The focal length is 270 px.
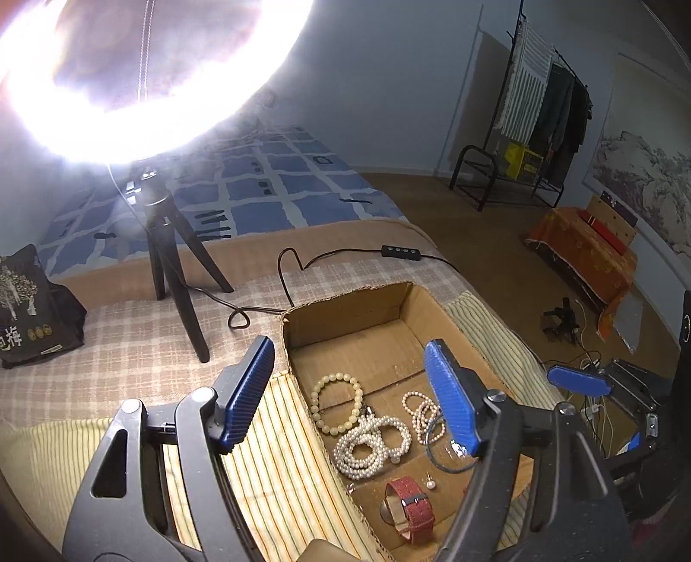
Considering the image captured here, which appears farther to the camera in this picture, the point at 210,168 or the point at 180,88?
the point at 210,168

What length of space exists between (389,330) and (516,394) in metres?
0.194

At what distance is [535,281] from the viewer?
1087mm

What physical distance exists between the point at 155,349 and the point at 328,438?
220 mm

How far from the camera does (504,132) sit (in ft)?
4.467

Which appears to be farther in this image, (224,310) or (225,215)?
(225,215)

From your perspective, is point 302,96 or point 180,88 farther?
point 302,96

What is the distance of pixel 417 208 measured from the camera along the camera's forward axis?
4.674 ft

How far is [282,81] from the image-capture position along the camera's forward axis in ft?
3.612

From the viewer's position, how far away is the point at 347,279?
387mm

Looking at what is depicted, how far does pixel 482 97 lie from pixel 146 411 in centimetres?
233.7

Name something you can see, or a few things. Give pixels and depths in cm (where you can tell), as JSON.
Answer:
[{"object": "black tripod", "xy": [173, 260], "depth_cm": 21.5}, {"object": "clear bangle", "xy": [449, 450]}, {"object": "black bag", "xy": [30, 307]}, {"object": "small pinkish pearl strand", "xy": [421, 414]}, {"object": "open cardboard box", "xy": [346, 311], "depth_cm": 28.7}, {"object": "pale bead bracelet", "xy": [337, 404]}]

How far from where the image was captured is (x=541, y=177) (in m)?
1.747

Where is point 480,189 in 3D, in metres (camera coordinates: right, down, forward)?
(1.056, -0.662, 1.854)

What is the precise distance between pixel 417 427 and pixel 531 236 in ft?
5.046

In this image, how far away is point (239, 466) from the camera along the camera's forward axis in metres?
0.178

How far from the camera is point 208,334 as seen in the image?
0.281 meters

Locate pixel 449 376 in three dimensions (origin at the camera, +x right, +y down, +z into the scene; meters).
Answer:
(0.038, 0.038, 0.088)
